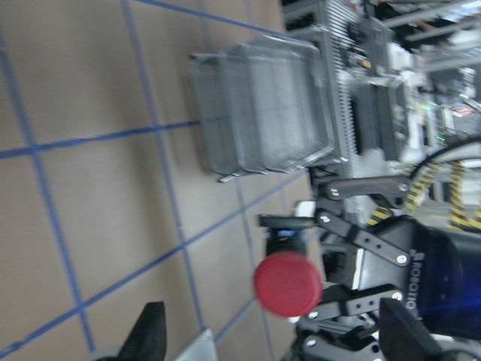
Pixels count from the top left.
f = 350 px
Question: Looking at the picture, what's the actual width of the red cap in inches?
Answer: 1.6

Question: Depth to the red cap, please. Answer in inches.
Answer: 8.2

